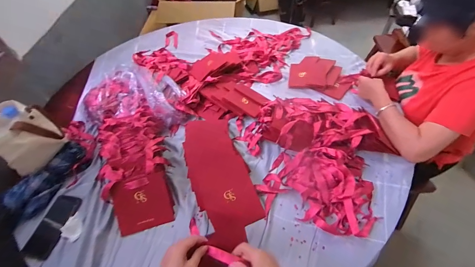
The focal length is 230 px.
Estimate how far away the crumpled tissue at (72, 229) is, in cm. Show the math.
Endpoints: (79, 215), (61, 237)
True size ≈ 7.4 cm
Size in pixels = √((79 - 61)² + (237 - 215)²) = 28 px
Depth = focal length × true size / size in pixels = 230 × 7.4 / 28 = 60.8 cm
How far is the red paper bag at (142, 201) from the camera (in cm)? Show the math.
Endpoints: (113, 212), (170, 193)
True size ≈ 16.2 cm
Size in pixels = √((170 - 113)² + (212 - 193)²) = 60 px
Depth = focal length × true size / size in pixels = 230 × 16.2 / 60 = 62.1 cm
